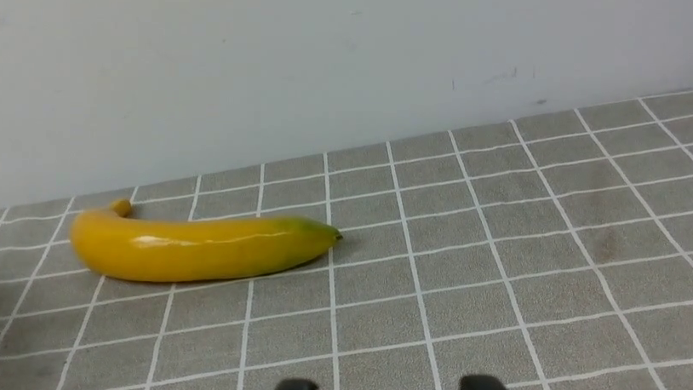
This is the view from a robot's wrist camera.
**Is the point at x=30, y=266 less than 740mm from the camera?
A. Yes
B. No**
A

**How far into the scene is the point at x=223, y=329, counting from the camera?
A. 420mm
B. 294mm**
A

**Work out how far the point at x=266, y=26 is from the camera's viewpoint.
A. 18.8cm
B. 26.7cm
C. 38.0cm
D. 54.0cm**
D

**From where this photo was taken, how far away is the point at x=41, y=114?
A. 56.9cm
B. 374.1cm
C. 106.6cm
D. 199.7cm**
A

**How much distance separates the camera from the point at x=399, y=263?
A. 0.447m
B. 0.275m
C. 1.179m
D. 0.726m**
A

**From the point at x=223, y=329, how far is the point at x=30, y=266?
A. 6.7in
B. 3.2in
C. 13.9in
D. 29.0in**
A

